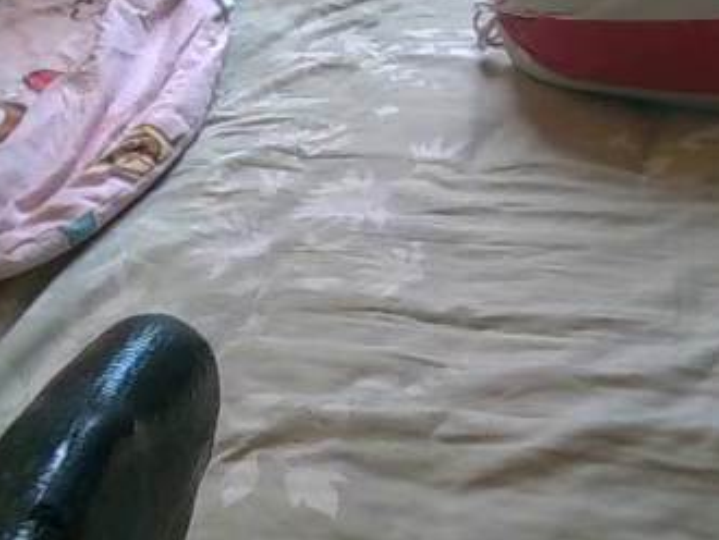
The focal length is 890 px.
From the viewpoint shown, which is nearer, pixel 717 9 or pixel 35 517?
pixel 35 517

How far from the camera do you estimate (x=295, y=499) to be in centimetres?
45.9

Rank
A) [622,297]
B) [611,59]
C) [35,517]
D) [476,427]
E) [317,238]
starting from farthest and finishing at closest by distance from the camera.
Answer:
[611,59] > [317,238] > [622,297] > [476,427] > [35,517]

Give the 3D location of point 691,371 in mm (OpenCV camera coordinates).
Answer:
(201, 61, 514)

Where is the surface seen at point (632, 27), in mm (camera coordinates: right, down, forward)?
(229, -204, 734)

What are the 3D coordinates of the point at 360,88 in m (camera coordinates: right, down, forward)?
(0.001, -0.178, 0.884)

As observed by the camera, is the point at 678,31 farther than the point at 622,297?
Yes

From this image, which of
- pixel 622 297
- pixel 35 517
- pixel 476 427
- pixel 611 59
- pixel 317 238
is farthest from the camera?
pixel 611 59

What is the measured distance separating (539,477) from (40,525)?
41.8cm

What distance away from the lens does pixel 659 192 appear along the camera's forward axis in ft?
2.256

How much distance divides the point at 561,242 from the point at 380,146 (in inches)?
8.27

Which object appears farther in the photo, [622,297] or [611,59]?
[611,59]

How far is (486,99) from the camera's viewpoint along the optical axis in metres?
0.847

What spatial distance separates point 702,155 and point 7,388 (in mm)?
561

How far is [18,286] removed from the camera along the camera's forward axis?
2.076 ft

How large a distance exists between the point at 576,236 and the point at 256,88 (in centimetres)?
39.2

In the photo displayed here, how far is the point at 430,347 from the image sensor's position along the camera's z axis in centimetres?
55.5

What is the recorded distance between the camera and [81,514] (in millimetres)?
67

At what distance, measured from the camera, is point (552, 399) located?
50.4 cm

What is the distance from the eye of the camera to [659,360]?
0.524 meters

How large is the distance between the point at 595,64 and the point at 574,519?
472mm

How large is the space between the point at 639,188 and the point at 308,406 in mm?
345

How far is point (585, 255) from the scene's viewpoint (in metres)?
0.624
